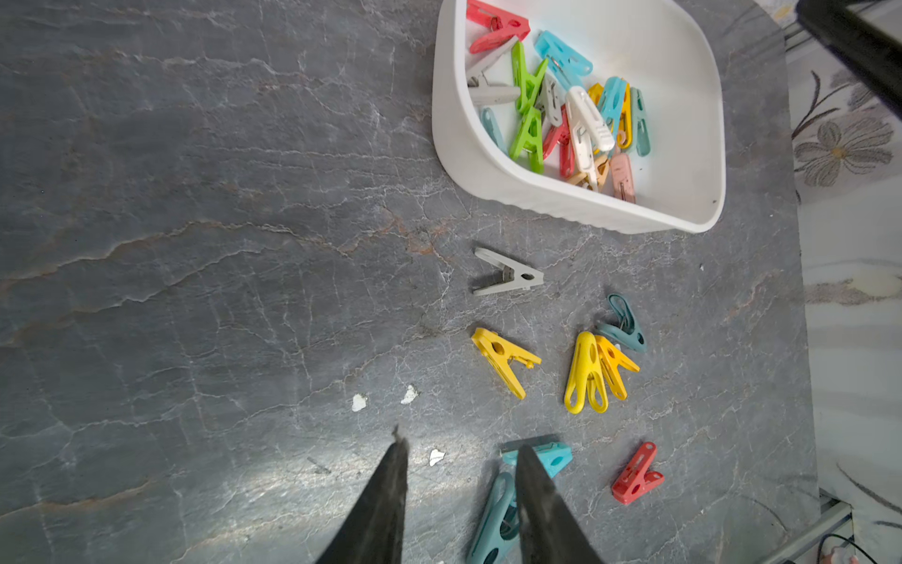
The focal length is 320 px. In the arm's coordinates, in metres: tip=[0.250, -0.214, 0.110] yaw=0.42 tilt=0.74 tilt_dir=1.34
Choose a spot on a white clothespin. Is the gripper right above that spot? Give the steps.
White clothespin: at (486, 95)
Going straight down, the gripper lands at: (375, 388)
Offset right in the picture ≈ 0.066 m
Offset up in the picture ≈ 0.177 m
Picture right, in the arm's axes = (cos(yaw), sin(yaw)) = (cos(0.42), sin(0.42)) = (0.913, 0.408)
Picture up, in the arm's axes = (-sin(yaw), cos(yaw)) = (-0.408, 0.913)
Move = offset right × picture right + offset up × picture up = 0.066 × (0.913, 0.408) + 0.177 × (-0.408, 0.913) = (-0.012, 0.189) m
Target = tip + move = (0.250, -0.214) + (-0.012, 0.189) = (0.238, -0.025) m
Distance to move = √((-0.012)² + 0.189²) = 0.189 m
Lined up (within 0.02 m)? 0.189 ≥ 0.02, so no
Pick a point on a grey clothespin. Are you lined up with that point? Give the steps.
Grey clothespin: at (521, 277)
Going straight down, the gripper lands at: (375, 388)
Offset right in the picture ≈ 0.101 m
Offset up in the picture ≈ 0.064 m
Picture right, in the arm's axes = (cos(yaw), sin(yaw)) = (cos(0.42), sin(0.42)) = (0.913, 0.408)
Picture up, in the arm's axes = (-sin(yaw), cos(yaw)) = (-0.408, 0.913)
Move = offset right × picture right + offset up × picture up = 0.101 × (0.913, 0.408) + 0.064 × (-0.408, 0.913) = (0.066, 0.100) m
Target = tip + move = (0.250, -0.214) + (0.066, 0.100) = (0.316, -0.114) m
Distance to move = √(0.066² + 0.100²) = 0.120 m
Lined up (within 0.02 m)? 0.120 ≥ 0.02, so no
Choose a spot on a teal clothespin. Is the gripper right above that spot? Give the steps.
Teal clothespin: at (627, 333)
Going straight down, the gripper lands at: (375, 388)
Offset right in the picture ≈ 0.208 m
Offset up in the picture ≈ 0.023 m
Picture right, in the arm's axes = (cos(yaw), sin(yaw)) = (cos(0.42), sin(0.42)) = (0.913, 0.408)
Picture up, in the arm's axes = (-sin(yaw), cos(yaw)) = (-0.408, 0.913)
Move = offset right × picture right + offset up × picture up = 0.208 × (0.913, 0.408) + 0.023 × (-0.408, 0.913) = (0.181, 0.106) m
Target = tip + move = (0.250, -0.214) + (0.181, 0.106) = (0.431, -0.108) m
Distance to move = √(0.181² + 0.106²) = 0.210 m
Lined up (within 0.02 m)? 0.210 ≥ 0.02, so no
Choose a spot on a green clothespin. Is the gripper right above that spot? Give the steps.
Green clothespin: at (527, 81)
Going straight down, the gripper lands at: (375, 388)
Offset right in the picture ≈ 0.104 m
Offset up in the picture ≈ 0.202 m
Picture right, in the arm's axes = (cos(yaw), sin(yaw)) = (cos(0.42), sin(0.42)) = (0.913, 0.408)
Picture up, in the arm's axes = (-sin(yaw), cos(yaw)) = (-0.408, 0.913)
Move = offset right × picture right + offset up × picture up = 0.104 × (0.913, 0.408) + 0.202 × (-0.408, 0.913) = (0.013, 0.227) m
Target = tip + move = (0.250, -0.214) + (0.013, 0.227) = (0.263, 0.013) m
Distance to move = √(0.013² + 0.227²) = 0.227 m
Lined up (within 0.02 m)? 0.227 ≥ 0.02, so no
